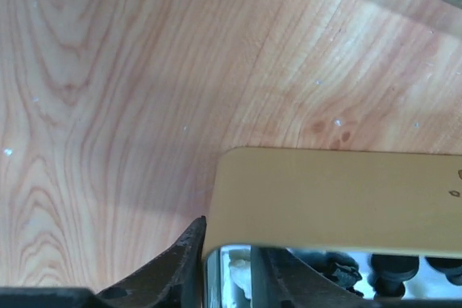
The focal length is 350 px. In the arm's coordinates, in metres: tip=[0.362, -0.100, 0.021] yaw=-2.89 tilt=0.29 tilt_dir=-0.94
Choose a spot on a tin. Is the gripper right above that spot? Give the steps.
Tin: pixel (384, 200)
Where the gripper would land: (231, 210)
Gap right in the image ≈ 0.052 m
Gap up in the image ≈ 0.033 m
Image right, in the arm's axes = (cos(yaw), sin(yaw)) = (cos(-2.89), sin(-2.89)) = (-0.969, -0.249)
Image up, in the arm's axes = (-sin(yaw), cos(yaw)) = (0.249, -0.969)
Move = gap right * image right + gap up * image up = 0.052 * (-0.969, -0.249) + 0.033 * (0.249, -0.969) = (-0.042, -0.045) m
New position = tip + move = (0.362, -0.100) + (-0.042, -0.045) = (0.320, -0.145) m
Distance to move = sqrt((-0.042)^2 + (-0.045)^2) = 0.062 m
Lined up (within 0.02 m)? 0.062 >= 0.02, so no
